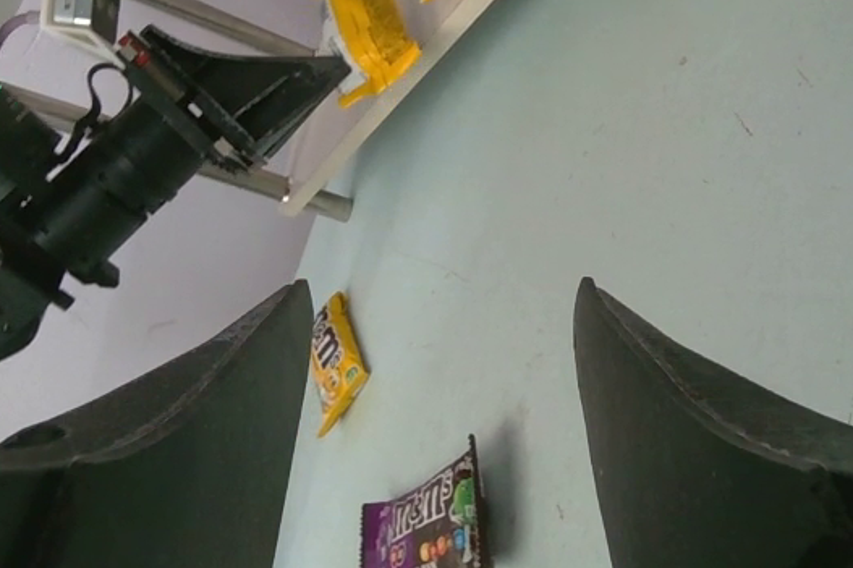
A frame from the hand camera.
claw tip to the purple candy bag seen at (424, 549) distance ... 26.2 centimeters
claw tip to the yellow candy bag seen at (363, 23) distance ... 33.0 centimeters
claw tip to the yellow packet seen at (339, 368) distance ... 42.6 centimeters
